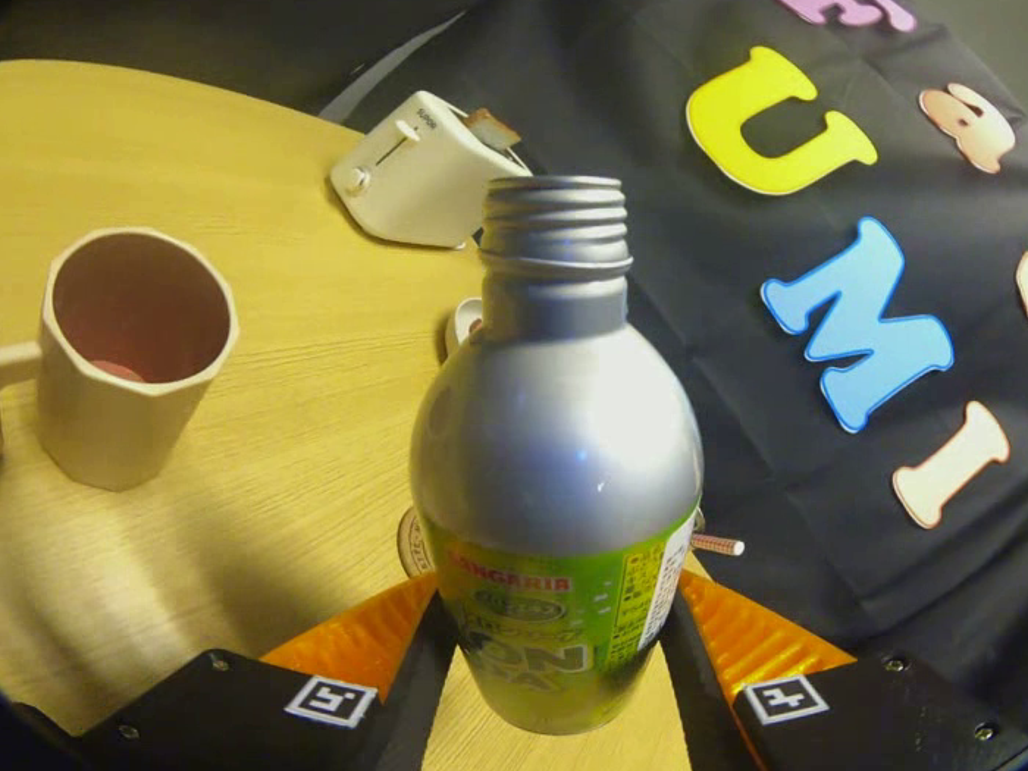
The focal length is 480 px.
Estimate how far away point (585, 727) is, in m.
0.130
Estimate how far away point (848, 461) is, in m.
0.728
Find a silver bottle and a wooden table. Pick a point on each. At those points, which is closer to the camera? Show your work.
Silver bottle: pixel (554, 454), depth ≈ 8.0 cm
Wooden table: pixel (198, 176), depth ≈ 35.4 cm
Compare the depths: 8.0 < 35.4
Closer to the camera: silver bottle
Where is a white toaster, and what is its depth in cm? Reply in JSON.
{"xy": [422, 168], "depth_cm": 45.8}
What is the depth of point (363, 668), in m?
0.082
